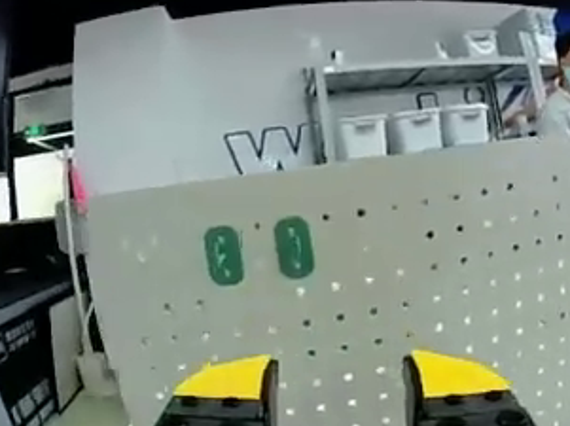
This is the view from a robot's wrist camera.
the surface at (455, 112) camera depth (m):
2.22
the surface at (493, 125) camera depth (m):
2.79
the surface at (552, 110) camera depth (m):
1.43
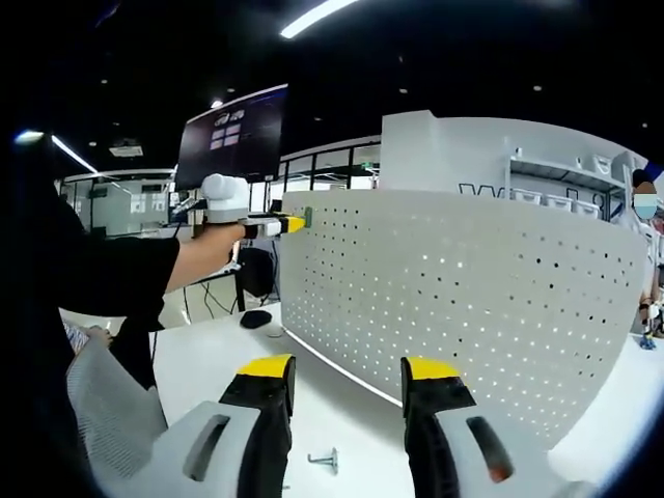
the surface at (199, 308) camera depth (m):
2.08
the surface at (194, 137) camera depth (m):
0.70
the surface at (492, 155) camera depth (m):
2.05
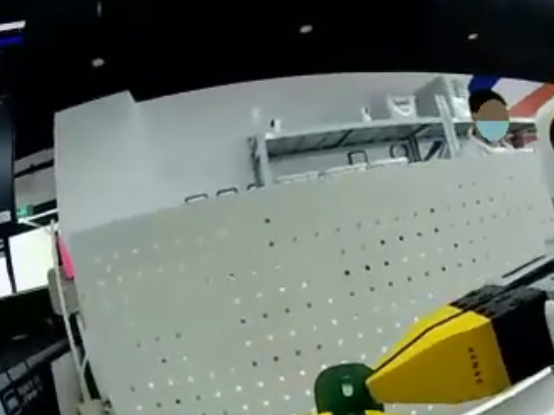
the surface at (449, 37) camera depth (m):
2.77
the surface at (388, 212) camera depth (m):
0.41
the surface at (299, 148) camera depth (m):
2.83
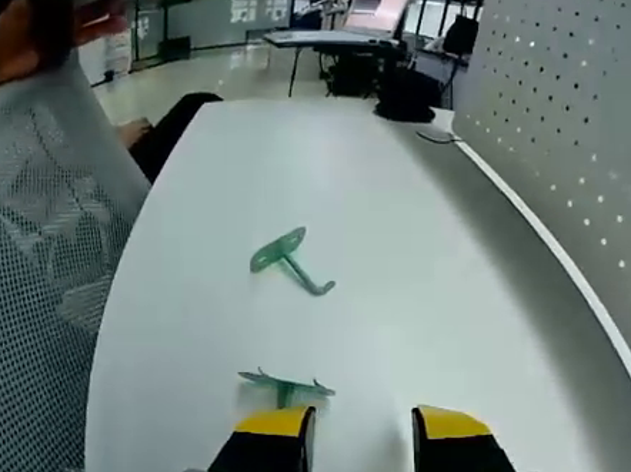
the surface at (156, 72) camera depth (m):
4.64
the surface at (520, 334) camera depth (m):
0.16
the surface at (397, 280) camera depth (m):
0.19
